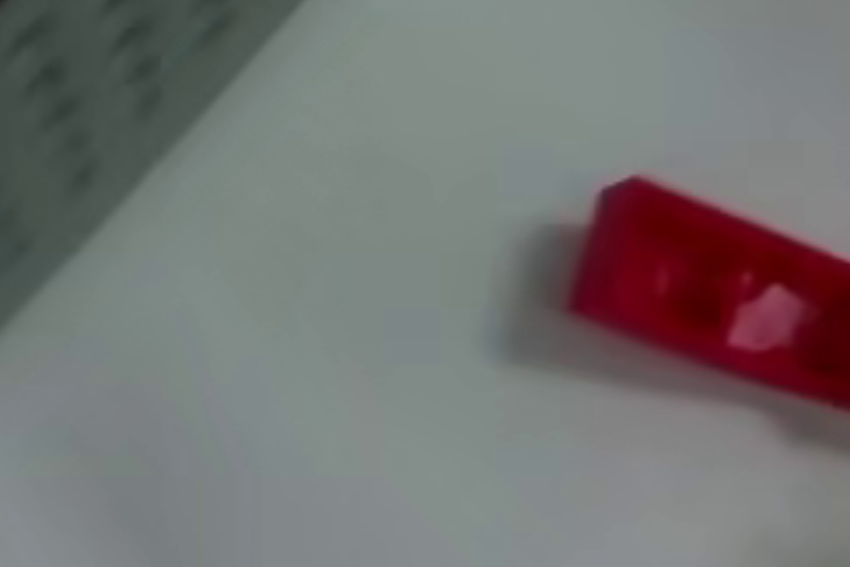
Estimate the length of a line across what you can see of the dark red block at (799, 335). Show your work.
Actual size ≈ 1.6 cm
Edge pixels: (785, 387), (824, 253)
Size in the image = sqrt((824 - 785)^2 + (387 - 253)^2) = 140 px
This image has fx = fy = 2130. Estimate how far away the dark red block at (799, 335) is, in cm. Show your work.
Depth = focal length * actual size / size in the image = 2130 * 1.6 / 140 = 24.3 cm
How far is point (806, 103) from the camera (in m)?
0.253
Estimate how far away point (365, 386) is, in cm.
24.7
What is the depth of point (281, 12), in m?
0.246
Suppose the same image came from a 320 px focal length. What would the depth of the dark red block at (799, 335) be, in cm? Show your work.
Depth = focal length * actual size / size in the image = 320 * 1.6 / 140 = 3.7 cm
